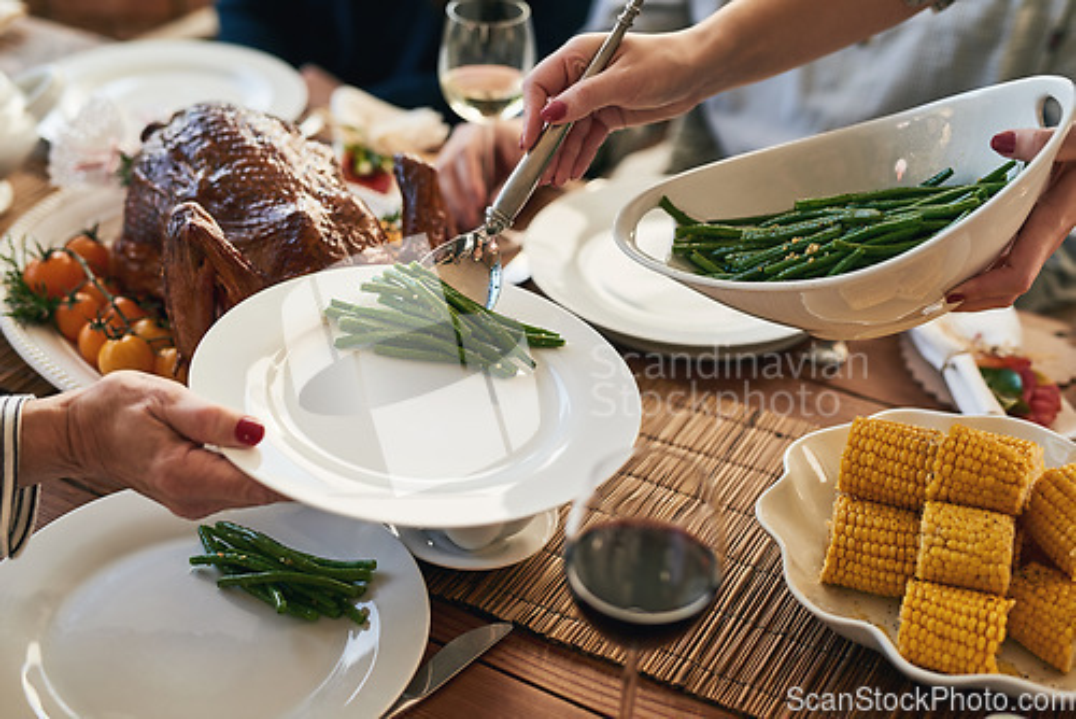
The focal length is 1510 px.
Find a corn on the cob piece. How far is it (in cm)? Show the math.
Location: (952, 627)
Edges: (900, 618), (1003, 636)
Apparent size = √((1003 - 900)² + (636 - 618)²) = 105 px
Physical size ≈ 5.5 cm
Distance from the camera = focal length × physical size / apparent size = 1510 × 5.5 / 105 = 79.1 cm
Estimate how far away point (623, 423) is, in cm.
82.2
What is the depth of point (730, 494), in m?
0.957
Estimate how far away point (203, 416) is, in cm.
79.1
